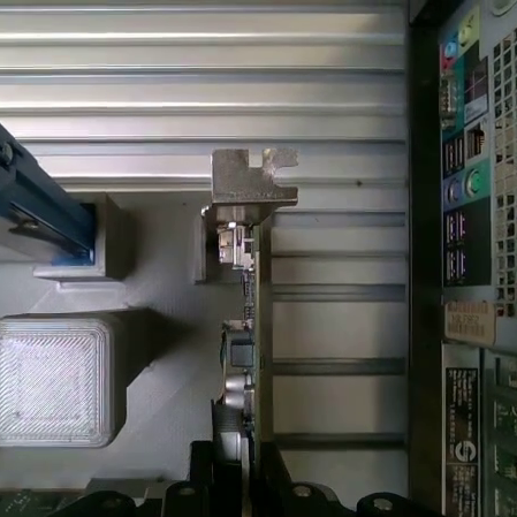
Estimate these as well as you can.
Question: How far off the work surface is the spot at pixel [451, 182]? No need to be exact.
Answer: about 0.03 m

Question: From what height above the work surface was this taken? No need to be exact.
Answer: about 0.24 m

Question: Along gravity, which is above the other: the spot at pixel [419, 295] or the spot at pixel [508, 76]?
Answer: the spot at pixel [508, 76]

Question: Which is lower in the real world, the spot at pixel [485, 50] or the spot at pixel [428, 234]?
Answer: the spot at pixel [428, 234]

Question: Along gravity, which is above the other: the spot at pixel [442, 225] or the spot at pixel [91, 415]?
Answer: the spot at pixel [91, 415]

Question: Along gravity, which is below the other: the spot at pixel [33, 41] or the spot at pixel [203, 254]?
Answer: the spot at pixel [33, 41]

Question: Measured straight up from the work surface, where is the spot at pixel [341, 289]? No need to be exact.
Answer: about 0.00 m

